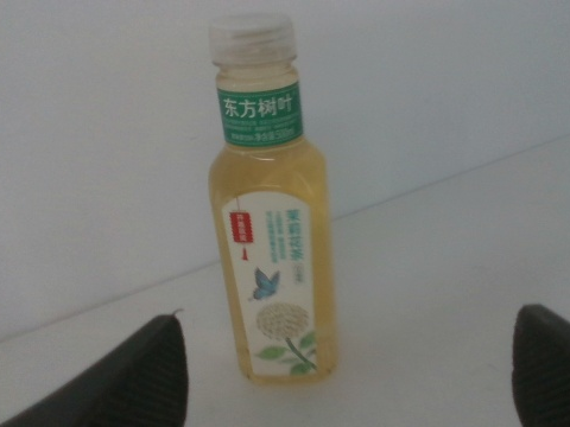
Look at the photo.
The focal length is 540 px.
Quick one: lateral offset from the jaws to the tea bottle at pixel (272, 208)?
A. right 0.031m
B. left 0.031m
B
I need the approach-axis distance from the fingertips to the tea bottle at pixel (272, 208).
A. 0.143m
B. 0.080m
A
